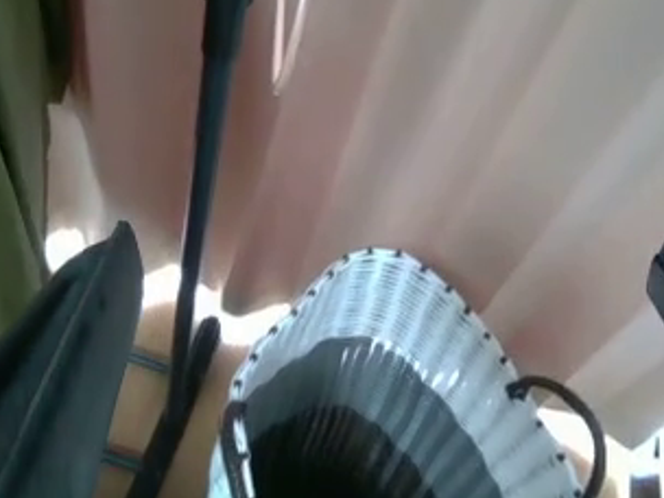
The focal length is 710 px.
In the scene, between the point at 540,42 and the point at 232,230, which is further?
the point at 232,230

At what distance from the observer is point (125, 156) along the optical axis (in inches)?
36.04

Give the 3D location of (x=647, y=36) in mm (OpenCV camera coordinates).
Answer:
(288, -193, 651)

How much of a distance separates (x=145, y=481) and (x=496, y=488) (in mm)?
518

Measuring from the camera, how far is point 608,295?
971 mm

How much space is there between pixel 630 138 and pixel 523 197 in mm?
146

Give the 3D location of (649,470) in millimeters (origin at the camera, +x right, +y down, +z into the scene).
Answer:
(548, 382, 1193)

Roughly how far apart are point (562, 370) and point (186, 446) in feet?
2.007

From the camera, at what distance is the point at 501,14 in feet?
2.175

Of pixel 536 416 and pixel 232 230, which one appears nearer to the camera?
pixel 536 416

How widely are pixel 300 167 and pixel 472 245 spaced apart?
0.827 ft

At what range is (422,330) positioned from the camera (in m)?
0.825

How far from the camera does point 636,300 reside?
0.956m

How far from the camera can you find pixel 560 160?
0.796 m

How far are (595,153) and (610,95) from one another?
0.083 meters

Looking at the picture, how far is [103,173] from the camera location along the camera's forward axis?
3.136ft

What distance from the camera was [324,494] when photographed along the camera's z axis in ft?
3.324

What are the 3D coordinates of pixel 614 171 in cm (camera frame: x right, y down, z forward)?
(31.5, -8.6, 79.1)

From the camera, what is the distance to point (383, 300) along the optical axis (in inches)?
32.33

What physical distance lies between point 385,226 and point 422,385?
22.0 cm
